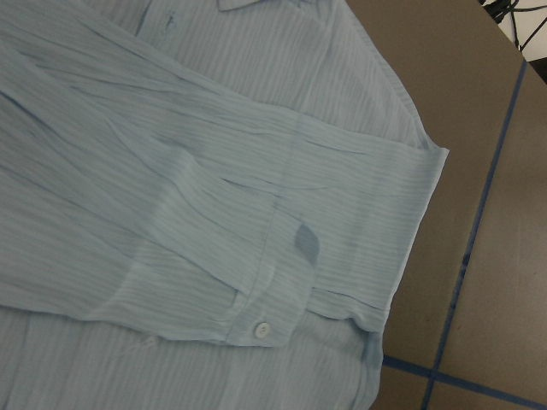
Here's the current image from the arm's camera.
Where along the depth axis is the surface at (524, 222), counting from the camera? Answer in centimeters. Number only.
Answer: 50.4
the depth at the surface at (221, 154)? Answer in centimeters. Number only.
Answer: 28.2
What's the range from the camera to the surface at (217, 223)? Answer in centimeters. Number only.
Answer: 28.0
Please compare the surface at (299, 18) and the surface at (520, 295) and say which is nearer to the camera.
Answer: surface at (299, 18)
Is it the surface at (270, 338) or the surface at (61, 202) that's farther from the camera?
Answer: surface at (270, 338)
